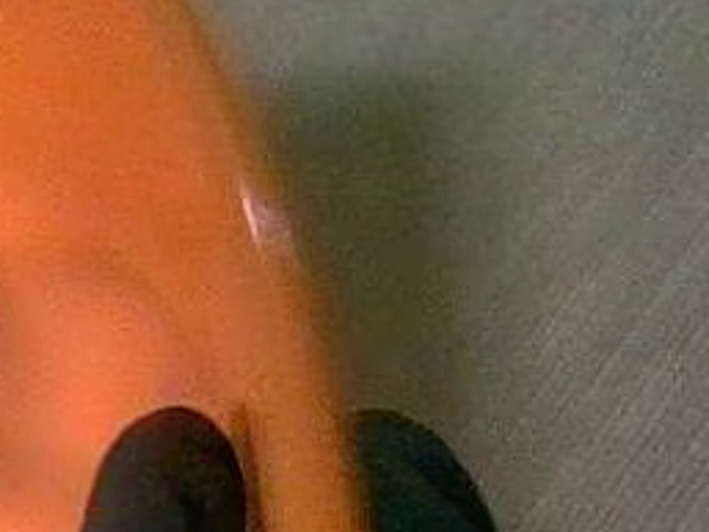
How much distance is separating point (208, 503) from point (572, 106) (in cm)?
10.0

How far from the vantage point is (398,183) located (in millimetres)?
164

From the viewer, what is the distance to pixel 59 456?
5.84 inches

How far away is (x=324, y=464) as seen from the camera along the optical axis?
0.070m

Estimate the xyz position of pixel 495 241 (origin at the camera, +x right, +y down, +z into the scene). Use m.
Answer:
(0.018, -0.003, 0.153)

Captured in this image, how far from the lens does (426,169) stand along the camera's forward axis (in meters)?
0.163

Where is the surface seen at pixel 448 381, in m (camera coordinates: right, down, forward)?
(0.012, 0.015, 0.147)

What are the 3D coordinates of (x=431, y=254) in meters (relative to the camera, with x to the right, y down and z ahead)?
(0.010, -0.001, 0.156)

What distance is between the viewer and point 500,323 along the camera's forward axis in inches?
5.79

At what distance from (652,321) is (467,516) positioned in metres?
0.068

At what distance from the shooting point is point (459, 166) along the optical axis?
0.161 metres

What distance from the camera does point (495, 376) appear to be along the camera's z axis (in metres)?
0.144

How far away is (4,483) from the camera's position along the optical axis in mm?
155

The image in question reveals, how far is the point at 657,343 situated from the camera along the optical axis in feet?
0.449
